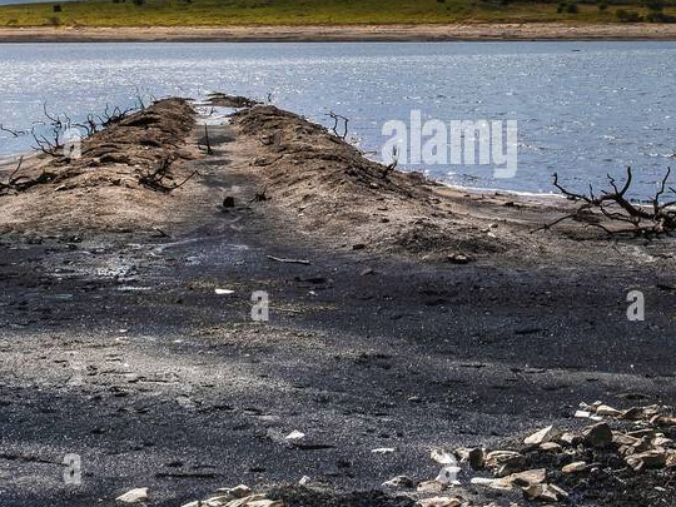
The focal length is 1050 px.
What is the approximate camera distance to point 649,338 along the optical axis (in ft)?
38.9

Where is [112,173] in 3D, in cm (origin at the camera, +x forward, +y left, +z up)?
(2179, 454, 164)

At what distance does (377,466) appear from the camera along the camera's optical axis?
8.03 meters

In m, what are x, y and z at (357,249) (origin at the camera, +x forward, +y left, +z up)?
(16.91, -0.33, 0.07)

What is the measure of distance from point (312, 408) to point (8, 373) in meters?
3.21

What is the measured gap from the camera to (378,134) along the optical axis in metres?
40.5

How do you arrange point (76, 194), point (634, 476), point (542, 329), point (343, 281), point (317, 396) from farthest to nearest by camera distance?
point (76, 194) → point (343, 281) → point (542, 329) → point (317, 396) → point (634, 476)

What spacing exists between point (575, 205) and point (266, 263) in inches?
350

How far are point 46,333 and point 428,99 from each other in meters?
47.8

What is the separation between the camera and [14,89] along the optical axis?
69.2 metres

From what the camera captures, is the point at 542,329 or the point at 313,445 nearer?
the point at 313,445

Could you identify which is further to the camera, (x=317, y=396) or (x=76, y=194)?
(x=76, y=194)

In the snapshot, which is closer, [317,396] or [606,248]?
[317,396]

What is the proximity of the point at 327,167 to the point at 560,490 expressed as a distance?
49.3ft

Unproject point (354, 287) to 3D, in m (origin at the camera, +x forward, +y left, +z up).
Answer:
(14.74, -0.25, -0.47)

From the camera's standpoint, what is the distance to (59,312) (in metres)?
13.5

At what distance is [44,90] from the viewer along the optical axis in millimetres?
67414

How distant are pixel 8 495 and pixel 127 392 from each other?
2483 millimetres

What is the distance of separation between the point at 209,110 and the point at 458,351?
109 ft

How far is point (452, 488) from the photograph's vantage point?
24.4ft

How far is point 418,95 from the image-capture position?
6149cm

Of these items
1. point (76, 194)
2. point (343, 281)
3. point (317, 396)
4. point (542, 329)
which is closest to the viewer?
point (317, 396)

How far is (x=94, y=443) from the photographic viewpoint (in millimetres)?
8641
